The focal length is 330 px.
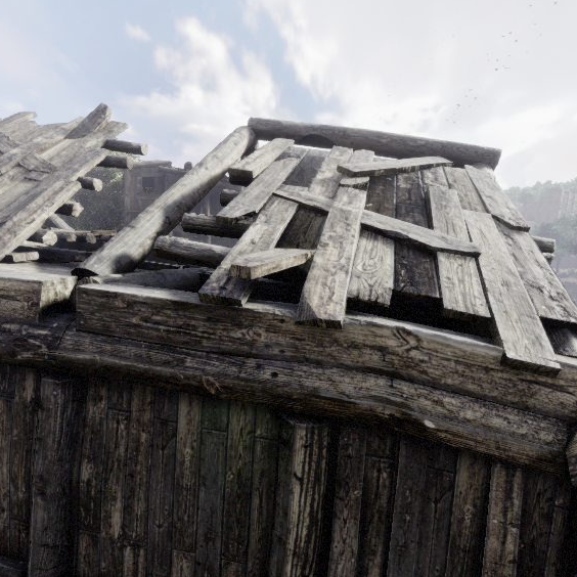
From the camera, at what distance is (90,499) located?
3.10m

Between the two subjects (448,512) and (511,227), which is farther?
(511,227)

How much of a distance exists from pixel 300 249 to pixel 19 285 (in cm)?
266

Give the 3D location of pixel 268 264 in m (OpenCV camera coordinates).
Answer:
(-0.15, -0.18, 2.57)

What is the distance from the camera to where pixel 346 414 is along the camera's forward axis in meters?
2.56

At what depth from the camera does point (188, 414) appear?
288 centimetres

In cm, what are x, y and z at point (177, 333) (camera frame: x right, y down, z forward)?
(-95, 39, 283)

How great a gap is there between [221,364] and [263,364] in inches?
14.1

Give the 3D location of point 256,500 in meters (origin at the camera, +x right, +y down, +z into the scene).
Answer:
(-0.28, 1.87, 2.82)

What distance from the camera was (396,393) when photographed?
8.14 ft

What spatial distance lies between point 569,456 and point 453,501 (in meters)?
0.89

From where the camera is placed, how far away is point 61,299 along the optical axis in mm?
3330

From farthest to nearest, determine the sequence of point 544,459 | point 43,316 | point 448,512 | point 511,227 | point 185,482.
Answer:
point 511,227, point 43,316, point 185,482, point 448,512, point 544,459

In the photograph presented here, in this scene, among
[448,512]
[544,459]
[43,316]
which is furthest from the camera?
[43,316]

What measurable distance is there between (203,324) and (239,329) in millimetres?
323

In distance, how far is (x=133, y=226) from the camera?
4.10 metres

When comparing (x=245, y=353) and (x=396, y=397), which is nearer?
(x=396, y=397)

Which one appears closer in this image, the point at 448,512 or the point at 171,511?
the point at 448,512

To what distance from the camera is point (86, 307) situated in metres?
3.01

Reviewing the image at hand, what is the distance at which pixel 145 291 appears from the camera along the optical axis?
3.06 meters

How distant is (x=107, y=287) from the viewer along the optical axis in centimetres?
306

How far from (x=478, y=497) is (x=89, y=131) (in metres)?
8.75

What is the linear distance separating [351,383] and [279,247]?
1529 mm
